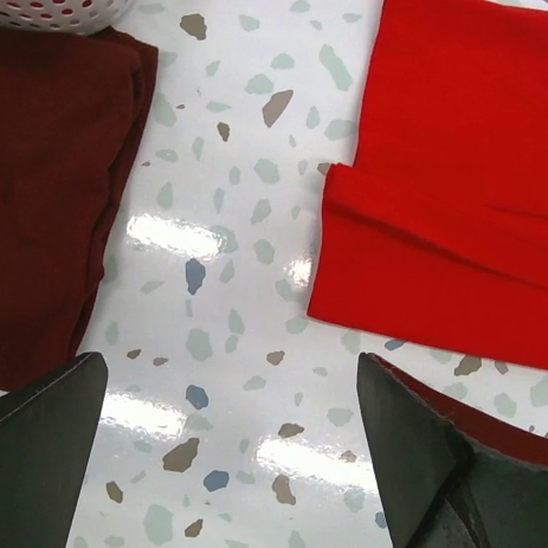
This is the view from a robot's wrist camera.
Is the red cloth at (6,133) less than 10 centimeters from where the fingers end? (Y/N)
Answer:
N
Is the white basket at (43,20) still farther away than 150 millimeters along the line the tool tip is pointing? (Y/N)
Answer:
Y
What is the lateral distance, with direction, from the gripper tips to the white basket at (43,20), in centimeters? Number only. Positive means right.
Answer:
-10.8
